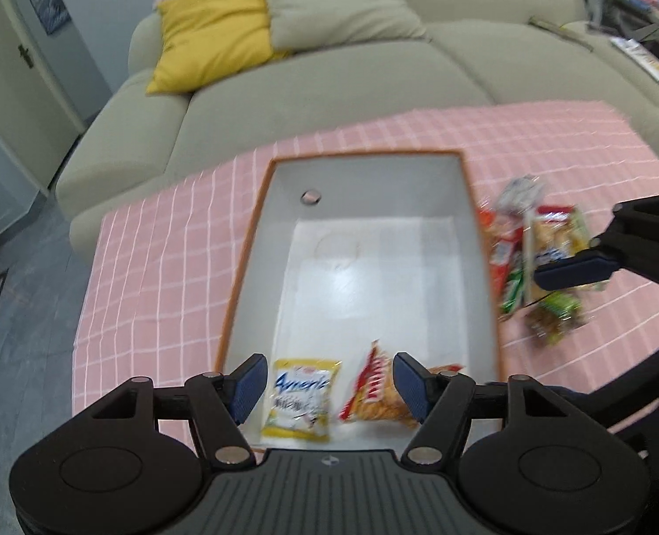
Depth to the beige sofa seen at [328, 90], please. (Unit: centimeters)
63.6 cm
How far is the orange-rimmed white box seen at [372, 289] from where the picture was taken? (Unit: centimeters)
37.6 cm
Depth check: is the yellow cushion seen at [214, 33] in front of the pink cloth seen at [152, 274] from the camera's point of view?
No
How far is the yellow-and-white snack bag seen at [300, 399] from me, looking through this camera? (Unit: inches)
12.1 in
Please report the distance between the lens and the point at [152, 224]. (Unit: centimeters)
50.5 cm
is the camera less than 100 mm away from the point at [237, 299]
No
